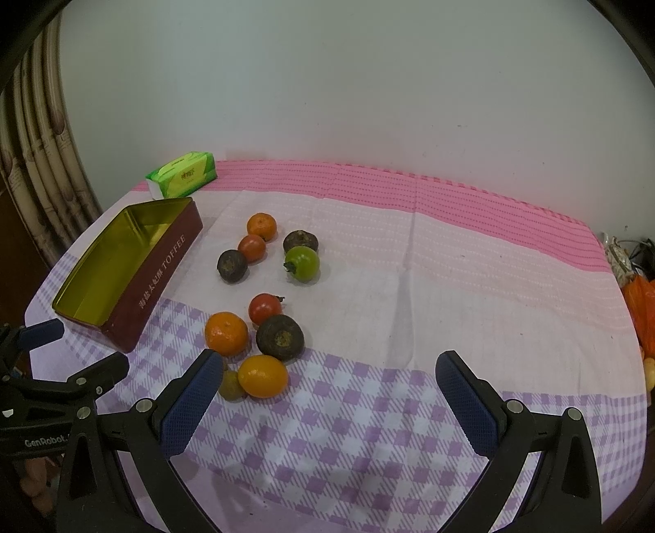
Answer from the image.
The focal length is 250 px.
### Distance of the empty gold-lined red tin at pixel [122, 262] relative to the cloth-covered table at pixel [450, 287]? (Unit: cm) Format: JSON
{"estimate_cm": 47.1}

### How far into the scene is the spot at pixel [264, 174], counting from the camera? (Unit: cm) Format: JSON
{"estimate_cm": 47.1}

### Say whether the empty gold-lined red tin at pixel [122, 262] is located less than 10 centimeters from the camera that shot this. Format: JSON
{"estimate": false}

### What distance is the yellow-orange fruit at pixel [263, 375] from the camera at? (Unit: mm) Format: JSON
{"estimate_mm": 171}

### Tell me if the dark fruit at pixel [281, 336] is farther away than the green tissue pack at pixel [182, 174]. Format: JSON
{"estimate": false}

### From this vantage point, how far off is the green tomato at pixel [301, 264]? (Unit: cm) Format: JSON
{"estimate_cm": 25.5}

